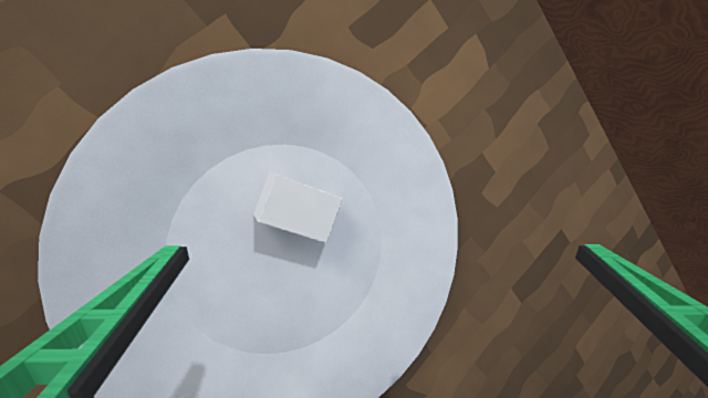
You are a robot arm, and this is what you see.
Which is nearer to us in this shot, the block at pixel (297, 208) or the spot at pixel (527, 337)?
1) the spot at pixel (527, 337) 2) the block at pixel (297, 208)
2) the block at pixel (297, 208)
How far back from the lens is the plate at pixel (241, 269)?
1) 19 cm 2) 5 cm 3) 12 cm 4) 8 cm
1) 19 cm
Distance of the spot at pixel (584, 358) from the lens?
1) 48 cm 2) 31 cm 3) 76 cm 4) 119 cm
2) 31 cm
